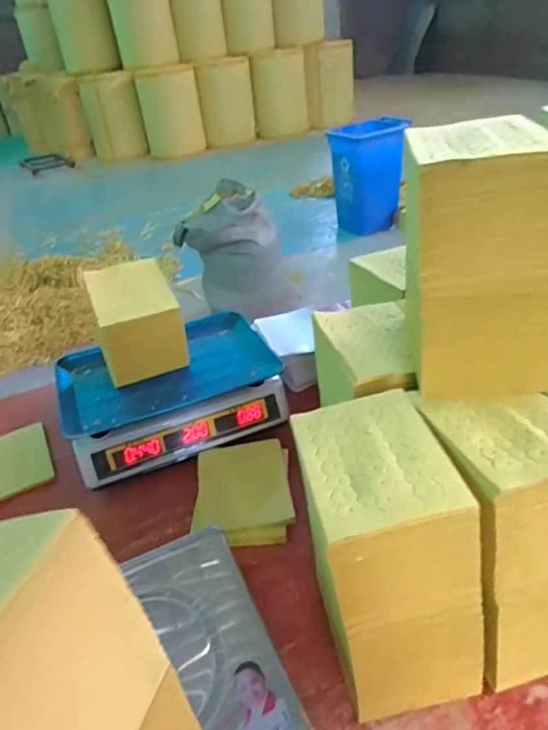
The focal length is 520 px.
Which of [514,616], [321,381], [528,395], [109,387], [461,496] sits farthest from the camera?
[109,387]

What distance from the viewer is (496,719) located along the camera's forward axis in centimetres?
46.5

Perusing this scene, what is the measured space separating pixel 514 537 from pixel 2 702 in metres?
0.363

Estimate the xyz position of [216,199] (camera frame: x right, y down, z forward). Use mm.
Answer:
(-283, -815, 2568)

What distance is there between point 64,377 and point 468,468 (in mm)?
620

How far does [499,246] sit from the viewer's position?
17.53 inches

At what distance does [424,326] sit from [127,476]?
1.550ft

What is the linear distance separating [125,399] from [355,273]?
0.401 m

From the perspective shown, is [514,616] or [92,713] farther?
[514,616]

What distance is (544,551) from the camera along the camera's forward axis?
429 mm

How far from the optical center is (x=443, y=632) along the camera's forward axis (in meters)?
0.449

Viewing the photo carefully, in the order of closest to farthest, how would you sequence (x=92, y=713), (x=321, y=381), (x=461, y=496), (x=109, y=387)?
(x=92, y=713), (x=461, y=496), (x=321, y=381), (x=109, y=387)

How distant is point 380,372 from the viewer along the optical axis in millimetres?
553

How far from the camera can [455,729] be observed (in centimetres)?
46.5

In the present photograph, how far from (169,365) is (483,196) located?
1.731 feet

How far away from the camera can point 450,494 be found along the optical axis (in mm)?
400

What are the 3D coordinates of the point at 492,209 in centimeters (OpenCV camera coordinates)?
(18.2, -12.9, 43.4)

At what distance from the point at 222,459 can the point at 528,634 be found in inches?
16.51

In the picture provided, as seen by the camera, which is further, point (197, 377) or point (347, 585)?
point (197, 377)

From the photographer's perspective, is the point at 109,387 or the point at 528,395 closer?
the point at 528,395

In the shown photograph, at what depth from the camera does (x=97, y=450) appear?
0.717 m

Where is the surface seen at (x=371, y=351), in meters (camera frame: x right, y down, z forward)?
(0.111, -0.015, 0.589)

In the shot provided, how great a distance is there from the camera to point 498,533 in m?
0.411
